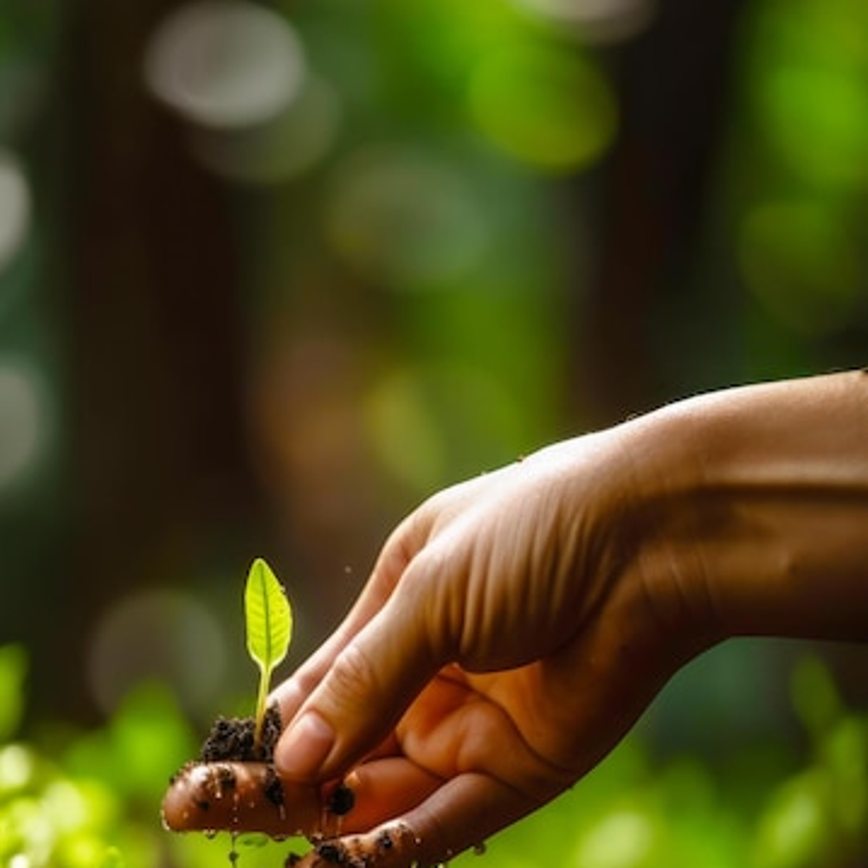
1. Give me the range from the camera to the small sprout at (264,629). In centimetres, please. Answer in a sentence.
From where the picture was taken, the small sprout at (264,629) is about 66.0 cm away.
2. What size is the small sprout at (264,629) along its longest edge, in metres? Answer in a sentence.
The longest visible dimension of the small sprout at (264,629) is 0.058 m.
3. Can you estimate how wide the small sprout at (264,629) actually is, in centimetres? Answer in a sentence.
To fit around the small sprout at (264,629), the fingers should spread 1.4 cm.
